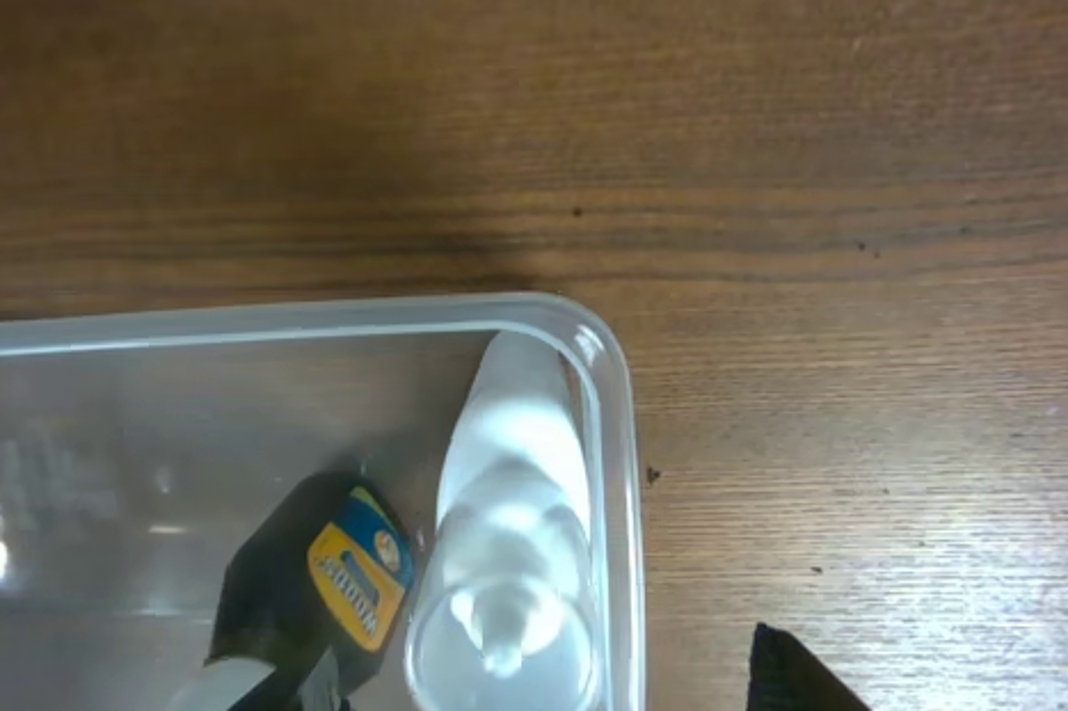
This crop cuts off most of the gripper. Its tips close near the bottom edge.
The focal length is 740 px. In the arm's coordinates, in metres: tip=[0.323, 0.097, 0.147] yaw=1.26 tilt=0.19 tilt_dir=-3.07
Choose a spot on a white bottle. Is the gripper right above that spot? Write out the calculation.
White bottle: pixel (499, 643)
Going straight down, the gripper lands at: (529, 560)
Offset right in the image ~ -0.005 m
Offset up in the image ~ -0.012 m
Image right, in the arm's axes = (cos(yaw), sin(yaw)) = (cos(1.26), sin(1.26)) = (0.306, 0.952)
Image up, in the arm's axes = (-sin(yaw), cos(yaw)) = (-0.952, 0.306)
Move = offset right * image right + offset up * image up = -0.005 * (0.306, 0.952) + (-0.012) * (-0.952, 0.306) = (0.010, -0.008) m
Target = tip + move = (0.323, 0.097) + (0.010, -0.008) = (0.333, 0.089) m
Length of the move = sqrt(0.010**2 + (-0.008)**2) = 0.013 m
Lined up (within 0.02 m)? 0.013 < 0.02, so yes
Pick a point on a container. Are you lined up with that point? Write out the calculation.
Container: pixel (46, 465)
Going straight down, the gripper lands at: (529, 560)
Offset right in the image ~ -0.184 m
Offset up in the image ~ -0.032 m, ignoring height (the point only appears above the landing spot because of the viewpoint)
Image right, in the arm's axes = (cos(yaw), sin(yaw)) = (cos(1.26), sin(1.26)) = (0.306, 0.952)
Image up, in the arm's axes = (-sin(yaw), cos(yaw)) = (-0.952, 0.306)
Move = offset right * image right + offset up * image up = -0.184 * (0.306, 0.952) + (-0.032) * (-0.952, 0.306) = (-0.026, -0.185) m
Target = tip + move = (0.323, 0.097) + (-0.026, -0.185) = (0.297, -0.088) m
Length of the move = sqrt((-0.026)**2 + (-0.185)**2) = 0.187 m
Lined up (within 0.02 m)? 0.187 >= 0.02, so no
